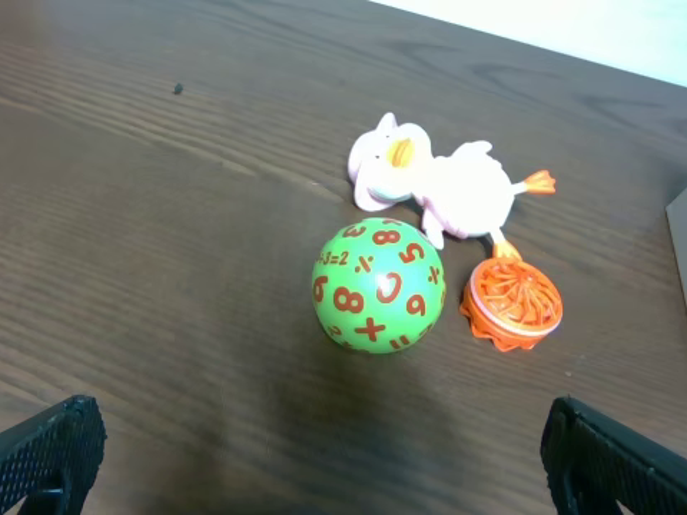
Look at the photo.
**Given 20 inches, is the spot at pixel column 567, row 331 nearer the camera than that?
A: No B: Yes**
B: Yes

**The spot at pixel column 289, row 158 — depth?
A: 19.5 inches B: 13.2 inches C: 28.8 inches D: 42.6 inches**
B: 13.2 inches

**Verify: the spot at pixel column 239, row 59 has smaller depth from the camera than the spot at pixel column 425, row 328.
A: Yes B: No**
B: No

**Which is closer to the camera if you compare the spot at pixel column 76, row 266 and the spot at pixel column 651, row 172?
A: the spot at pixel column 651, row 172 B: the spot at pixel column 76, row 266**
B: the spot at pixel column 76, row 266

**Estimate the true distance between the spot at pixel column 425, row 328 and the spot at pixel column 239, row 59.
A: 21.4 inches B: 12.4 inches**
B: 12.4 inches

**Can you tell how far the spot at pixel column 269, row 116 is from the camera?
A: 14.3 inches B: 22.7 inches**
A: 14.3 inches

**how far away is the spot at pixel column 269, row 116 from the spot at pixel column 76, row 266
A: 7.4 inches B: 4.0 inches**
A: 7.4 inches

